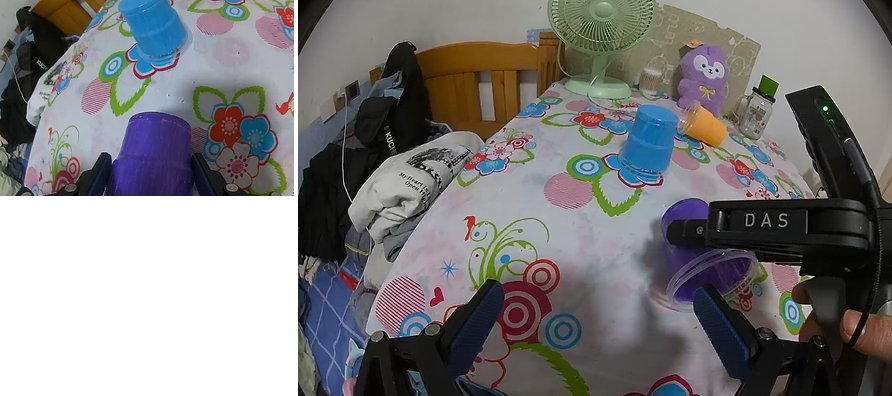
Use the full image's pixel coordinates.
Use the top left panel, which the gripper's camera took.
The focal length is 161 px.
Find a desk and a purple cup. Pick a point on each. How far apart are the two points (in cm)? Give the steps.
Desk: pixel (243, 51), depth ≈ 15.5 cm
Purple cup: pixel (152, 168), depth ≈ 9.1 cm
Gap in the image plane ≈ 15.1 cm
Depth gap = 15.5 − 9.1 = 6.4 cm
Distance = √(gap in the image plane² + depth gap²) = √(15.1² + 6.4²) = 16.4 cm
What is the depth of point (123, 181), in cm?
8.9
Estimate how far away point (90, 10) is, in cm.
62.6
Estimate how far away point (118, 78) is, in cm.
21.6
